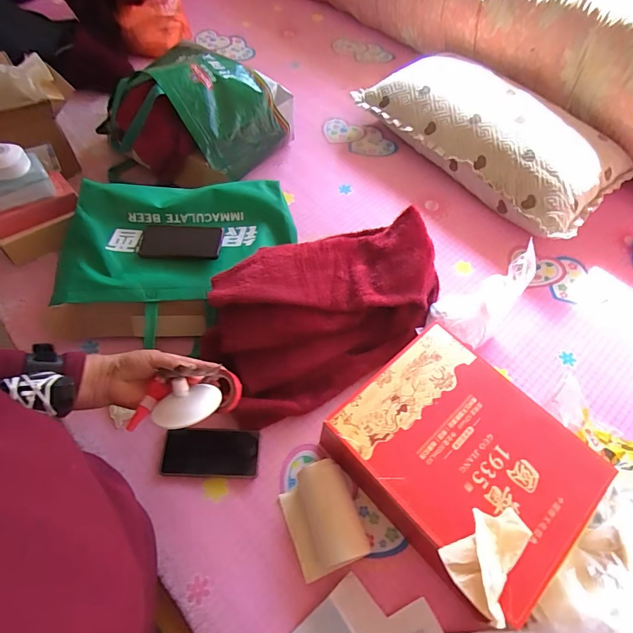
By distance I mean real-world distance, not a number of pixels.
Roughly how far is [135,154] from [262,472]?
844 mm

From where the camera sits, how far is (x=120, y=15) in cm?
127.2

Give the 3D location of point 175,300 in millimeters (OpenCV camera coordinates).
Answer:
(-265, -31, 753)

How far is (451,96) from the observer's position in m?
1.061

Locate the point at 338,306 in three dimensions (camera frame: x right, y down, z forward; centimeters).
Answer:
(4.1, -1.9, 75.0)

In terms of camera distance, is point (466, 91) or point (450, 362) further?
point (466, 91)

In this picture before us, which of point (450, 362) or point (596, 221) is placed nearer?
point (450, 362)

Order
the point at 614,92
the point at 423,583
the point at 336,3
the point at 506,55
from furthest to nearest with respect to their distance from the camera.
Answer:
the point at 336,3 → the point at 506,55 → the point at 614,92 → the point at 423,583

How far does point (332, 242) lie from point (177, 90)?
0.521 metres

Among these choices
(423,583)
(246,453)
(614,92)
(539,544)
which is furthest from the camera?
(614,92)

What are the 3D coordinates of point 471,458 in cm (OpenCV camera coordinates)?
(23.2, 21.3, 60.0)

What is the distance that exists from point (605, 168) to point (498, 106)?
30.2cm

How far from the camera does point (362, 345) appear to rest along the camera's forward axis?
2.516 ft

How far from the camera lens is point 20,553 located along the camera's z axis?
233mm

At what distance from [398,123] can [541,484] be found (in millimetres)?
921

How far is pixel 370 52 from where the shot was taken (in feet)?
4.613

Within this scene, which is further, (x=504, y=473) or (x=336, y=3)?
(x=336, y=3)

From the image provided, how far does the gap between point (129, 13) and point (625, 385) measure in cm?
168.7

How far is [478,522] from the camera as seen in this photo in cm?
52.6

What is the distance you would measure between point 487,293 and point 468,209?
14.07 inches

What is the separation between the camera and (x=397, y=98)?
107.6 centimetres

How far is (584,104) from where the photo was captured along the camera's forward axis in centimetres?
107.1

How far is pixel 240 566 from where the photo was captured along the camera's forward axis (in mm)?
615
